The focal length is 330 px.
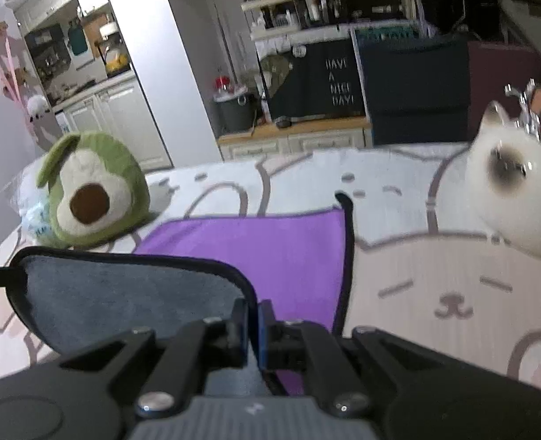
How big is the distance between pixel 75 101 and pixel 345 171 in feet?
8.53

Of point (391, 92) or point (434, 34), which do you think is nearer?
point (391, 92)

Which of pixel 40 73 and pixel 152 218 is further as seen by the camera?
pixel 40 73

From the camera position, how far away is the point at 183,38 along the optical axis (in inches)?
70.96

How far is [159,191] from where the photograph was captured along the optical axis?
562mm

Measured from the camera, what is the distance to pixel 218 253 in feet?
1.23

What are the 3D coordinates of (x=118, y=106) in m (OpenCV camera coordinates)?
(-1.126, -0.860, 2.179)

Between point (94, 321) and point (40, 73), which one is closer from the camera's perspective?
point (94, 321)

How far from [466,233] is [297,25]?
5.950 ft

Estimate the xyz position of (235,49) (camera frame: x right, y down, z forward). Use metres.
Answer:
(-0.240, -1.250, 2.178)

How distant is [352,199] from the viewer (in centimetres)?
40.6

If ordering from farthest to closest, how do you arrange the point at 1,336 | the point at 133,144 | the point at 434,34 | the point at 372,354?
the point at 133,144 → the point at 434,34 → the point at 1,336 → the point at 372,354

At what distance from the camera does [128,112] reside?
219.9 centimetres

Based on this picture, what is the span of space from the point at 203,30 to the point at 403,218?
7.161 feet

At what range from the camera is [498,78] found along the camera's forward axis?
1.24 metres

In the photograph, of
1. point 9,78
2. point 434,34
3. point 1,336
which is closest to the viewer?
point 1,336

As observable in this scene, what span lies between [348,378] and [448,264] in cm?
26.9

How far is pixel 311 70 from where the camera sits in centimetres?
183.1

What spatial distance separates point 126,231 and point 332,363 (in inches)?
18.66

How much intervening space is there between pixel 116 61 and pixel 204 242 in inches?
88.11

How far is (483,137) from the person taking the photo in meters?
0.30

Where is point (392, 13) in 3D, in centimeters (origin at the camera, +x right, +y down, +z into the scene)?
(77.7, -128.7, 166.0)

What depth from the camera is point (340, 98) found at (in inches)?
74.45
